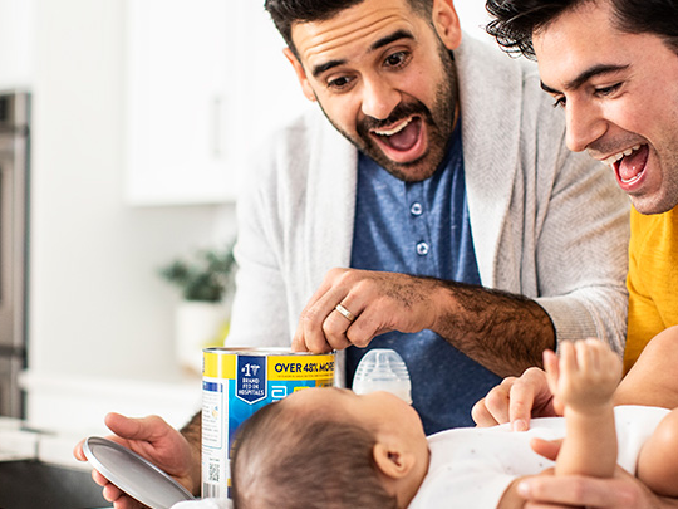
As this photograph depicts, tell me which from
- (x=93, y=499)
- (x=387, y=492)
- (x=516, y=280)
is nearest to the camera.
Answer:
(x=387, y=492)

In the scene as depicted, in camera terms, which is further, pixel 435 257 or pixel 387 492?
pixel 435 257

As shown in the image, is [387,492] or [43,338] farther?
[43,338]

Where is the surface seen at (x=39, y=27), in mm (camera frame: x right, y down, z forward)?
(-978, -742, 3327)

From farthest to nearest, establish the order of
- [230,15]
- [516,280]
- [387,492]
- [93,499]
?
[230,15] → [516,280] → [93,499] → [387,492]

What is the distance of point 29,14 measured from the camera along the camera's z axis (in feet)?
10.9

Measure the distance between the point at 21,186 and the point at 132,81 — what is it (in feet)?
1.73

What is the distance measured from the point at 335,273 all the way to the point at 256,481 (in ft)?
1.19

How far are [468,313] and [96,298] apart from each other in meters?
2.35

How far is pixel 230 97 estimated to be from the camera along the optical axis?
10.7 ft

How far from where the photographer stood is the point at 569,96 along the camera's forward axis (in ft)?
3.79

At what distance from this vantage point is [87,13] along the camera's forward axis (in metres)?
3.46

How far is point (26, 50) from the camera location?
131 inches

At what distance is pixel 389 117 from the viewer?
1593 mm

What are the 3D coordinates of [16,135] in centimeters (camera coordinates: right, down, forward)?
(-106, -39, 334)

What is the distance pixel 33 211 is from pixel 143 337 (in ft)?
2.03

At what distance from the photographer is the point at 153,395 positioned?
9.70 ft

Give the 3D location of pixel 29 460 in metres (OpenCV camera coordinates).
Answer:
(-0.47, 0.31, 1.55)

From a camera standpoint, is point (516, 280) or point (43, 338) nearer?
point (516, 280)

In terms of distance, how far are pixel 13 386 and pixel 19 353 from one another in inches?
4.3

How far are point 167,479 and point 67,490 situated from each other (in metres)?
0.46

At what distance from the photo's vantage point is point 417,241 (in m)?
1.72

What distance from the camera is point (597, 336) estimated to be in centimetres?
146
